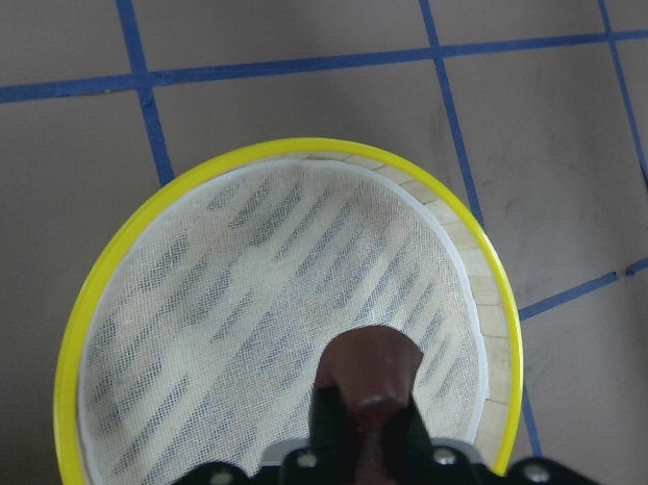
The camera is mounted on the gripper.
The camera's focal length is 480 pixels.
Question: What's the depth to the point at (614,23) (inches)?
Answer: Approx. 20.0 in

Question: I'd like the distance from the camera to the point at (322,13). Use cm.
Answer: Approx. 36.8 cm

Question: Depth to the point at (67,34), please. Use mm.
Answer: Approx. 295 mm

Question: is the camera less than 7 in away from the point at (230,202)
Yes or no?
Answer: No

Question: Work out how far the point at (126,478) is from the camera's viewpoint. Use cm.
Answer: Approx. 20.6 cm

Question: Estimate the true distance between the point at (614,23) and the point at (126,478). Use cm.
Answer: Approx. 59.8 cm

